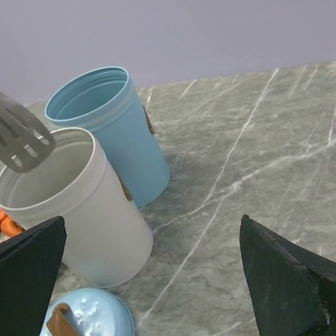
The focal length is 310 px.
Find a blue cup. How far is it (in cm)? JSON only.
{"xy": [112, 118], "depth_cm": 33.1}
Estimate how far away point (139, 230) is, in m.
0.351
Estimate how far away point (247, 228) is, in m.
0.135
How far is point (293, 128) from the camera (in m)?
0.430
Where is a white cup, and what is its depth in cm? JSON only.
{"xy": [73, 212], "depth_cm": 26.6}
